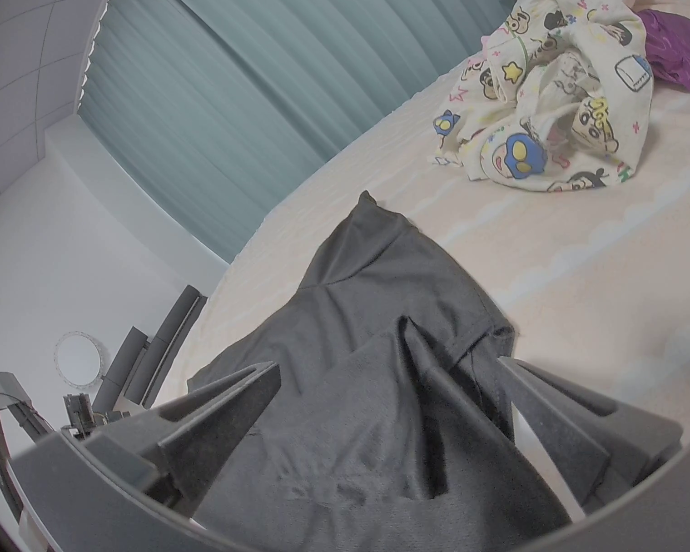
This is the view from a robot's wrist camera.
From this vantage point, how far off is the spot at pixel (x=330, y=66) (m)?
1.069 m

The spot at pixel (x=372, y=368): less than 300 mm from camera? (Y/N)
Y

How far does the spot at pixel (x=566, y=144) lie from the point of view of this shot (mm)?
118 mm

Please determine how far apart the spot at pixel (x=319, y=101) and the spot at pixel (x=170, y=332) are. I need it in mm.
2221 mm

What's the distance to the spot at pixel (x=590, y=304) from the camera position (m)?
0.082 m

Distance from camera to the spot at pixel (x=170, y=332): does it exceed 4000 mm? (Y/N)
N

